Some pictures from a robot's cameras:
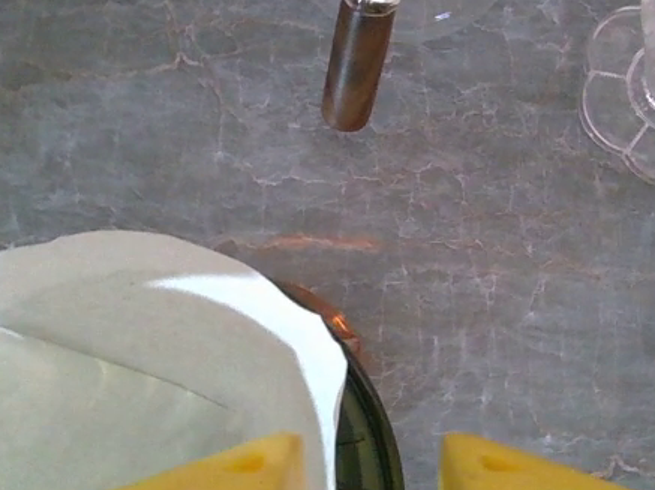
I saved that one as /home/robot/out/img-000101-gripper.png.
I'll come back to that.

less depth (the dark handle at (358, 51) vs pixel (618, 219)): dark handle at (358, 51)
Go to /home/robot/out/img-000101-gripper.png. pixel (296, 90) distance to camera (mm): 293
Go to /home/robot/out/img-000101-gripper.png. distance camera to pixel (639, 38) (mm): 287
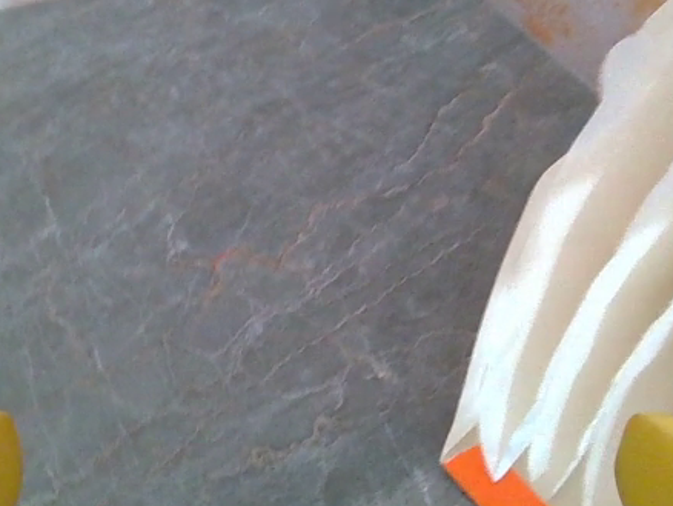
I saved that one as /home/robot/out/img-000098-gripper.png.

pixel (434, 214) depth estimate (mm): 264
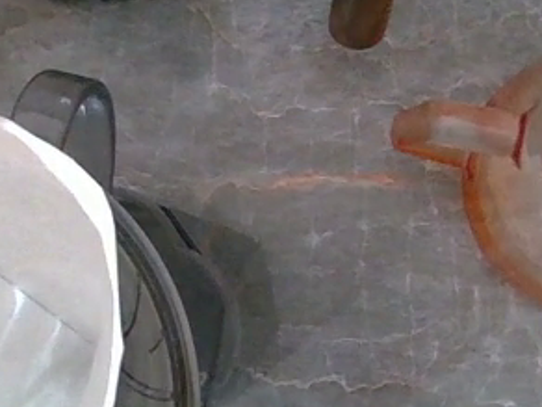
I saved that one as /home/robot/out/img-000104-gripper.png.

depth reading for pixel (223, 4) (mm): 319
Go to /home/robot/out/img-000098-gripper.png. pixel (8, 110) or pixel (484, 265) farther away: pixel (8, 110)
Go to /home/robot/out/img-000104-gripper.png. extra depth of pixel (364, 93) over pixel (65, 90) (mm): 153
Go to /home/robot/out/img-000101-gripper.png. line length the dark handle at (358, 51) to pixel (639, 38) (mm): 166
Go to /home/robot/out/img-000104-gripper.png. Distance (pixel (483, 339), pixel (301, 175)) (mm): 98
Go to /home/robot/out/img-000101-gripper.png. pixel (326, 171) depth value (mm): 289
